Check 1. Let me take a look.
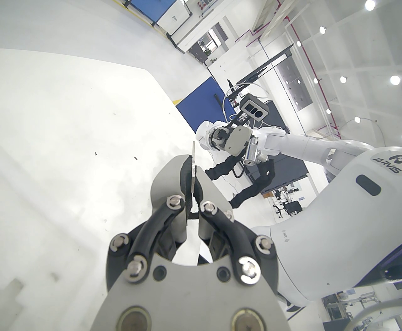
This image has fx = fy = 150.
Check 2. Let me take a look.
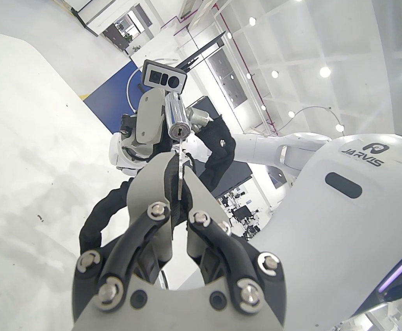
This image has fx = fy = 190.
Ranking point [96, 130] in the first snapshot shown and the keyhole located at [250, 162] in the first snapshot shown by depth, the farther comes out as point [96, 130] in the first snapshot shown.
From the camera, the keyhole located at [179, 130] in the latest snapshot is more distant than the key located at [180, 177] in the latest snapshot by 1.4 in.
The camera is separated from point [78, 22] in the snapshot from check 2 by 161.8 in.
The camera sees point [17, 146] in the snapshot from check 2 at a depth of 10.8 in.
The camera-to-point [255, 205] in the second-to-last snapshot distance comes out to 154.8 in.
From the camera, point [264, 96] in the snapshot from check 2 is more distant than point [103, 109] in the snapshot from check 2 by 216.5 in.
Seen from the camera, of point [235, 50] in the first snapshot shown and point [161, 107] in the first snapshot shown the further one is point [235, 50] in the first snapshot shown.
